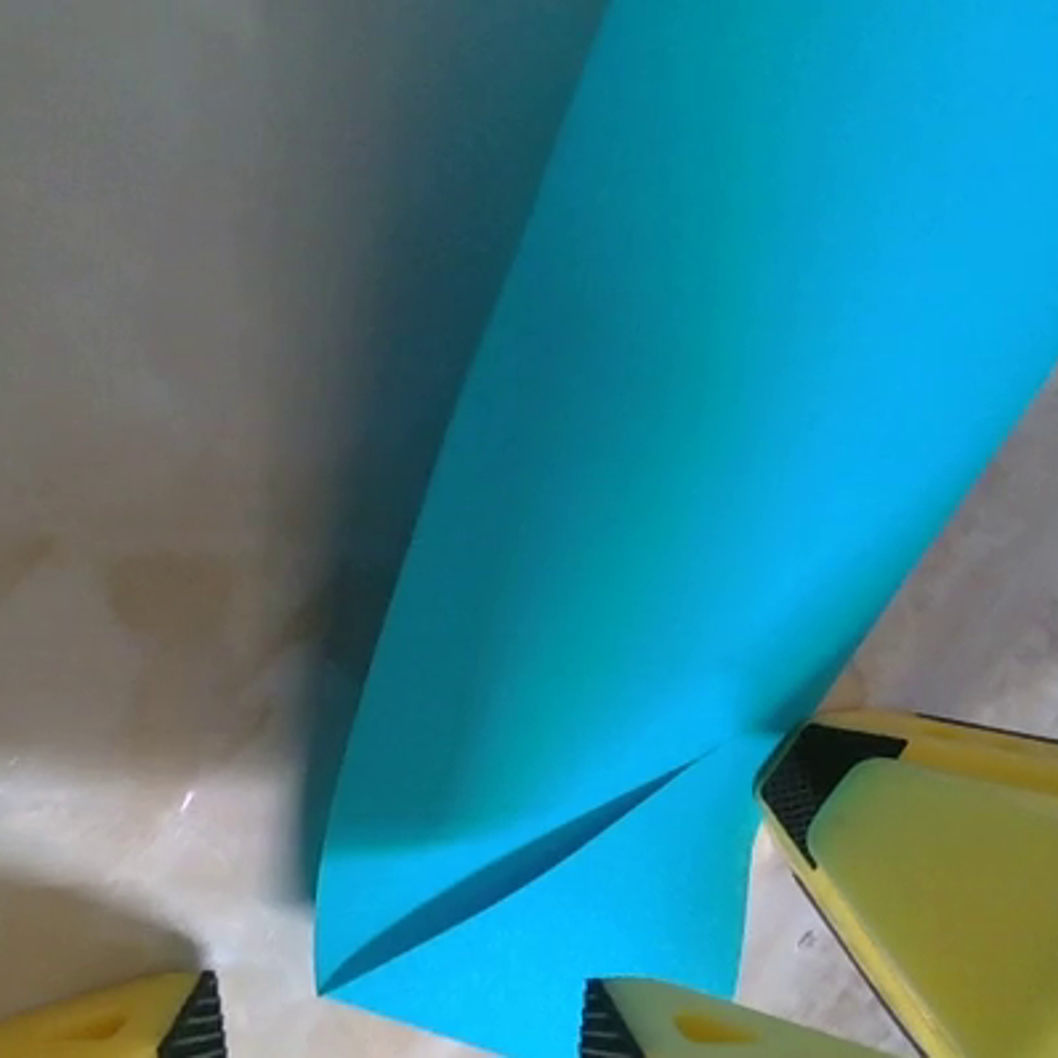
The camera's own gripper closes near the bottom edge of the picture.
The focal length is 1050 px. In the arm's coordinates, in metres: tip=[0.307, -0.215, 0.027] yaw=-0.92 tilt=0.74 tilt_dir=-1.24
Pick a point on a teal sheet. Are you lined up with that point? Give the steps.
Teal sheet: at (828, 227)
Spot straight below the gripper: (326, 942)
Offset right in the picture ≈ 0.056 m
Offset up in the picture ≈ 0.057 m
Picture right, in the arm's axes = (cos(yaw), sin(yaw)) = (cos(-0.92), sin(-0.92)) = (0.606, -0.796)
Picture up, in the arm's axes = (-sin(yaw), cos(yaw)) = (0.796, 0.606)
Move = offset right × picture right + offset up × picture up = 0.056 × (0.606, -0.796) + 0.057 × (0.796, 0.606) = (0.079, -0.010) m
Goal = tip + move = (0.307, -0.215) + (0.079, -0.010) = (0.386, -0.225) m
Distance to move = √(0.079² + (-0.010)²) = 0.080 m
Lined up (within 0.02 m)? 0.080 ≥ 0.02, so no
